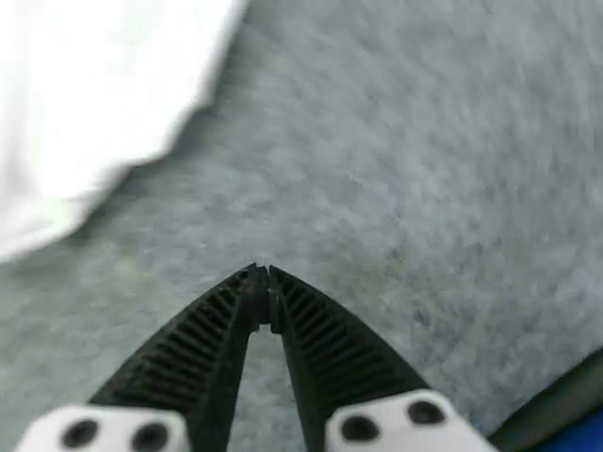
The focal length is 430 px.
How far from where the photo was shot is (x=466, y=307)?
17.6 cm

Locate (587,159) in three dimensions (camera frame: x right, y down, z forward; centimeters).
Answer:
(11.3, -2.4, 16.7)

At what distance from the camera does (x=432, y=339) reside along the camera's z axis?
0.580 ft

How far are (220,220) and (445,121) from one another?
0.089 meters

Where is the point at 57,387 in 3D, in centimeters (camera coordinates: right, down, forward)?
(-9.0, 6.3, 16.2)

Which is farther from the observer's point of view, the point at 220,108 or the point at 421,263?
the point at 421,263

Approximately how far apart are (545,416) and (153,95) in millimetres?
202

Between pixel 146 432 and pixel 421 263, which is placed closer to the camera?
pixel 146 432

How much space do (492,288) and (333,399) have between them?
0.117 metres

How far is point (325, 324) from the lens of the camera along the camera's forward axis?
10.5cm

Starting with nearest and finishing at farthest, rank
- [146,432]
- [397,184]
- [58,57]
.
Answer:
[146,432] → [58,57] → [397,184]

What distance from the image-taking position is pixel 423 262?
0.553 feet

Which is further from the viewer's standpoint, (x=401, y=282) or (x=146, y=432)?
(x=401, y=282)

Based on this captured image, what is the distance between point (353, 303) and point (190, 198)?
7.5cm

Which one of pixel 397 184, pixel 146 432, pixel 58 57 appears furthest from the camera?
pixel 397 184

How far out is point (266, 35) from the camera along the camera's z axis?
143 mm

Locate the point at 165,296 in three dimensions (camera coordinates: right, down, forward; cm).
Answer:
(-4.8, 2.8, 15.9)

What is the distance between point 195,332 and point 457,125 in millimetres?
117

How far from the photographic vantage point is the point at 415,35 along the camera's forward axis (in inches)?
5.83

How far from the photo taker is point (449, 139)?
0.158 meters

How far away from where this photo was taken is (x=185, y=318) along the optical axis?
106 mm

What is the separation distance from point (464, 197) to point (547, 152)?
3.6 cm

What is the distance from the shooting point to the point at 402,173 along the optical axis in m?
0.159
